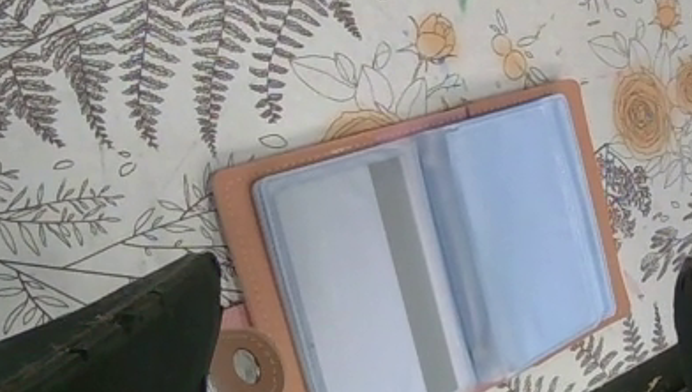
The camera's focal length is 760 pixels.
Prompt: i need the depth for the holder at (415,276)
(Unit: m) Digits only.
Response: 0.263

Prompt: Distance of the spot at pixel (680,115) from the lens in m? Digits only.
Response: 0.347

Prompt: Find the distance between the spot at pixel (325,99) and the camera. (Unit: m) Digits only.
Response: 0.260

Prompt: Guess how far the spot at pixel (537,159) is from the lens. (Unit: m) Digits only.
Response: 0.288

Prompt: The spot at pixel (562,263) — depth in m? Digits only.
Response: 0.290

